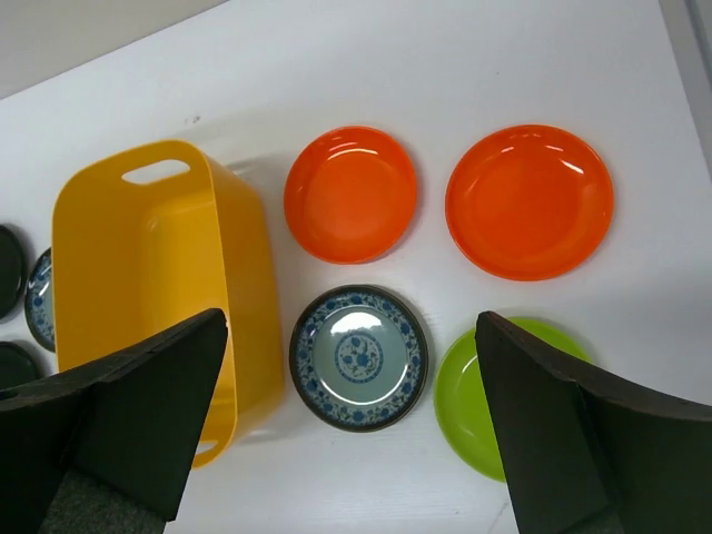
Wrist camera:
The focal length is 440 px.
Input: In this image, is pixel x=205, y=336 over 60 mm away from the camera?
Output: yes
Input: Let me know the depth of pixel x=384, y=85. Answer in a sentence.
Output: Relative to the camera, pixel x=384, y=85 sits at a depth of 484 mm.
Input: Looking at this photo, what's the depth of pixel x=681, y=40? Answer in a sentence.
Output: The camera sees pixel x=681, y=40 at a depth of 404 mm.
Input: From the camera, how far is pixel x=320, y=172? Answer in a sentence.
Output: The distance between the lens and pixel x=320, y=172 is 490 mm.
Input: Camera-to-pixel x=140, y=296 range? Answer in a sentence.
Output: Pixel x=140, y=296 sits 540 mm from the camera.
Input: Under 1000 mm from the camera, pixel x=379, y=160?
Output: yes
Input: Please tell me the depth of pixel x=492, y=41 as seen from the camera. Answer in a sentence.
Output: Pixel x=492, y=41 is at a depth of 453 mm.
